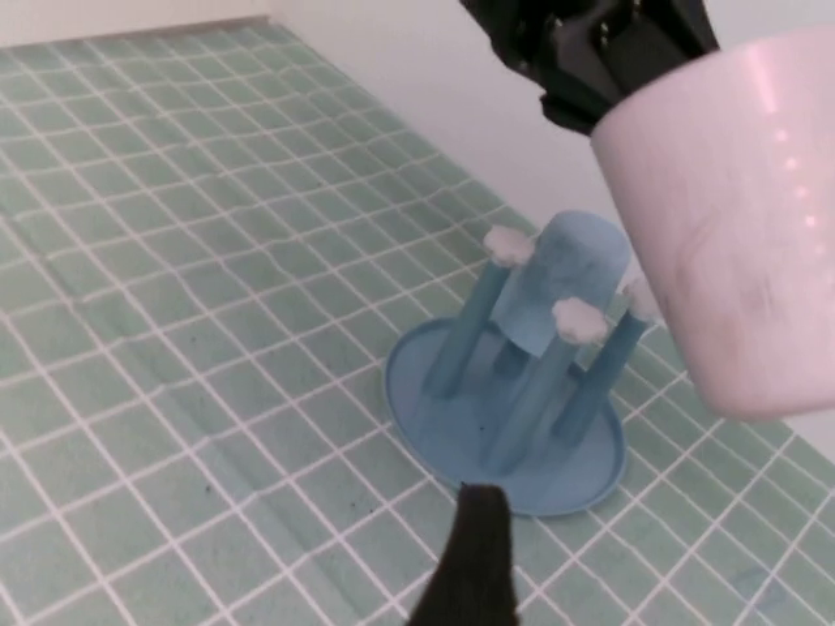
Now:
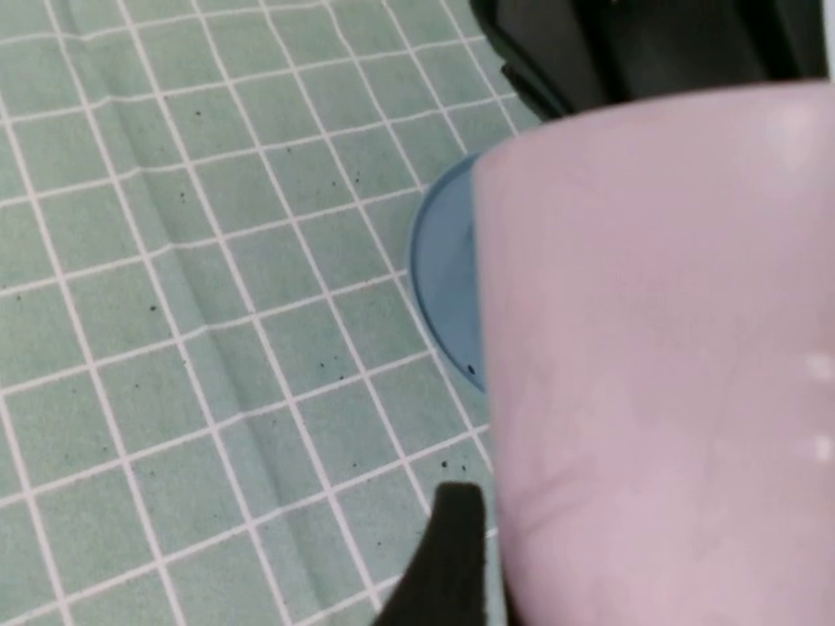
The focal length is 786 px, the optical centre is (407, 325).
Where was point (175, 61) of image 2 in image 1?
[163, 305]
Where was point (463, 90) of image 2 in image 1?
[384, 291]
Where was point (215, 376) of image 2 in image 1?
[274, 533]
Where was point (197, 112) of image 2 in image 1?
[193, 339]
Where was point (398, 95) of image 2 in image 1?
[339, 302]
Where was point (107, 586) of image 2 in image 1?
out of view
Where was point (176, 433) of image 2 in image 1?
[258, 586]
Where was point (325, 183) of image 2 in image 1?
[308, 372]
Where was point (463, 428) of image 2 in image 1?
hidden
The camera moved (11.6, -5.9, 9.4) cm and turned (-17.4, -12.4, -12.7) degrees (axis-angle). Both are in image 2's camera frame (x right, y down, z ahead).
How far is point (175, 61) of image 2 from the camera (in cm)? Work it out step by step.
Match in image 1: (163, 305)
Lens distortion: small
With the camera's turn undone = (163, 305) rotated by (17.4, 12.4, 12.7) degrees = (368, 27)
Shift in x = 368 − 175 = 193 px
Pixels from centre = 368 − 407 = -39 px
Depth = (focal length × move right − pixels from centre × move ahead) / shift = (786 × 11.6 − (-39) × 9.4) / 193 = (9117.6 − (-366.6)) / 193 = 9484.2 / 193 = 49.1 cm
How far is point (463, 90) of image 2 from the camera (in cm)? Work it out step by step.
Match in image 1: (384, 291)
Lens distortion: small
With the camera's turn undone = (384, 291) rotated by (17.4, 12.4, 12.7) degrees = (597, 54)
Shift in x = 597 − 463 = 134 px
Pixels from centre = 597 − 407 = 190 px
Depth = (focal length × move right − pixels from centre × move ahead) / shift = (786 × 11.6 − 190 × 9.4) / 134 = (9117.6 − 1786) / 134 = 7331.6 / 134 = 54.7 cm
